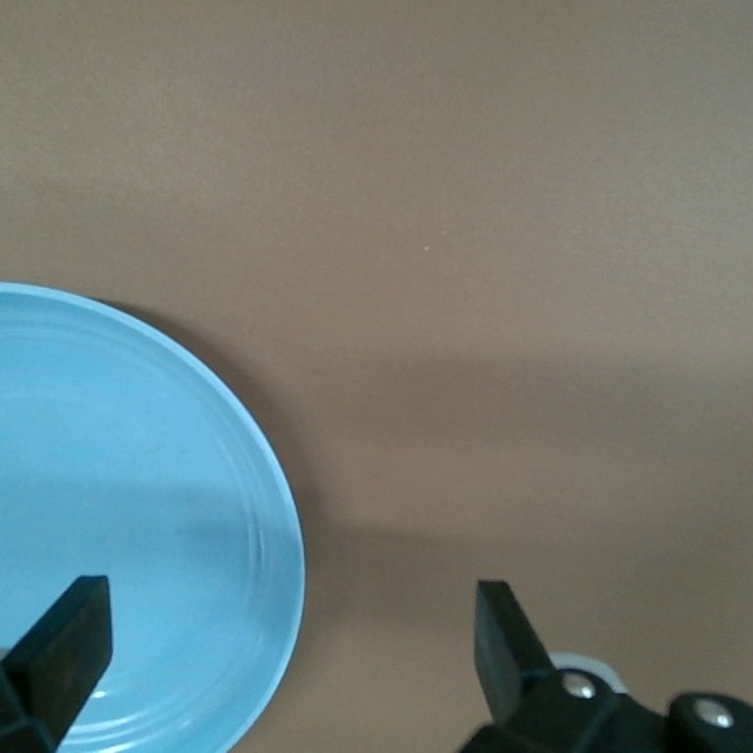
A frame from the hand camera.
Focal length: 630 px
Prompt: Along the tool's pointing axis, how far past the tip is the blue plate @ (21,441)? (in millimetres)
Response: It's 68 mm.

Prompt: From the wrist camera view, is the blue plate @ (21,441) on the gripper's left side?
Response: yes

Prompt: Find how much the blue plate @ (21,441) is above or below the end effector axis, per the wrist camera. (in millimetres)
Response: That's 25 mm up, gripper frame.

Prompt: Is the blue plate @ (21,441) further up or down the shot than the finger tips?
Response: In the shot, the blue plate @ (21,441) appears further up.

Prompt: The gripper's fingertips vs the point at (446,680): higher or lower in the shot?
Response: The gripper's fingertips are higher in the shot.

